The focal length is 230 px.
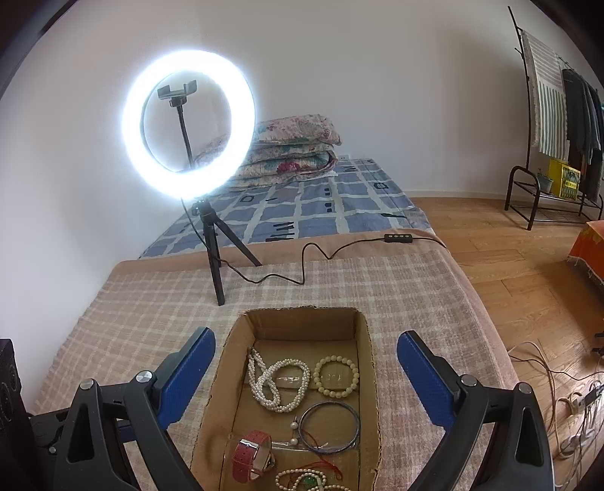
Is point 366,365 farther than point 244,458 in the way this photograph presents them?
Yes

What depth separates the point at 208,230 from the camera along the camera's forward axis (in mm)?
414

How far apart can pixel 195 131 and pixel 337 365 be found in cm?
138.0

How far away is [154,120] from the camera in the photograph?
0.739 meters

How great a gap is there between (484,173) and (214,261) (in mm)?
1967

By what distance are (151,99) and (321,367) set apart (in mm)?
512

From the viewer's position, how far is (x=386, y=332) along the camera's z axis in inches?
12.74

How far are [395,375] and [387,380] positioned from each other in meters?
0.013

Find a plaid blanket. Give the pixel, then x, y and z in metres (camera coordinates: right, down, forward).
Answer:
[132,302], at (-0.430, 0.100, 0.462)

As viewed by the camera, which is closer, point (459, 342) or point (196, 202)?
point (459, 342)

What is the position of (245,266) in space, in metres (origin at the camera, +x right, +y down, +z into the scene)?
(-0.134, 0.010, 0.521)

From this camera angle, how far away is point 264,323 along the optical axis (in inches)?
12.71

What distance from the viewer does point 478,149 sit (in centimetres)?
123.0

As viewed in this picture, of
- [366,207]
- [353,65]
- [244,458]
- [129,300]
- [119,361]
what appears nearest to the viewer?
[244,458]

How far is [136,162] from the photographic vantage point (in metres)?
0.319

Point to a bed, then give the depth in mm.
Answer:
[321, 212], 755 mm

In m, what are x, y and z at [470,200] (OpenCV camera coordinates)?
(1.315, -0.491, 1.441)

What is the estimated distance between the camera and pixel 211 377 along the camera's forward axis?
297 millimetres

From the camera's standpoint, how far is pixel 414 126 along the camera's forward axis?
125.0 cm
